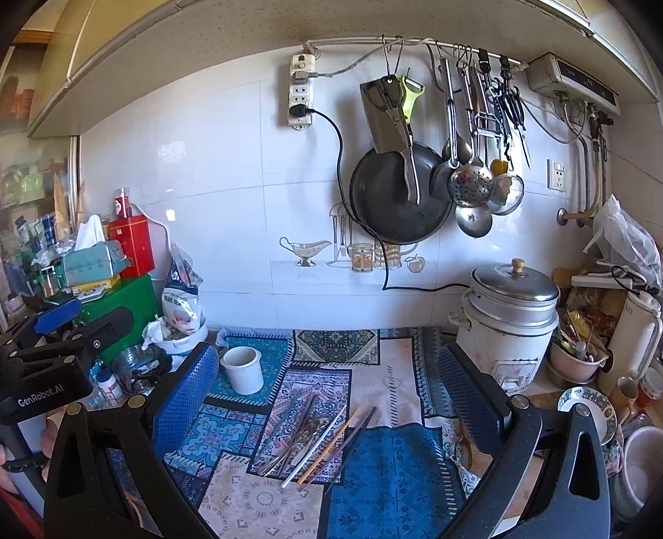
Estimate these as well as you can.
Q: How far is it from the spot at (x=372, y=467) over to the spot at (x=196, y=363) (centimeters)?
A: Taking depth into account, the spot at (x=372, y=467) and the spot at (x=196, y=363) are 43.9 centimeters apart.
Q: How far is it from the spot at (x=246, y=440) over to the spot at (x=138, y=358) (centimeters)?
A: Taking depth into account, the spot at (x=246, y=440) and the spot at (x=138, y=358) are 39.7 centimeters apart.
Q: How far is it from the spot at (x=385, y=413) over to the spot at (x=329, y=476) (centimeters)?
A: Taking depth into account, the spot at (x=385, y=413) and the spot at (x=329, y=476) are 19.5 centimeters apart.
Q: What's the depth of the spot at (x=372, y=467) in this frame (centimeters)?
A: The z-distance from the camera to the spot at (x=372, y=467) is 36.7 centimeters.
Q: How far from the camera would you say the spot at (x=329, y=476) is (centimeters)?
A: In camera coordinates, the spot at (x=329, y=476) has a depth of 35.4 centimeters.
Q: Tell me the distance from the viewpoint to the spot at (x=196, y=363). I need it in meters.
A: The spot at (x=196, y=363) is at a depth of 0.093 meters.
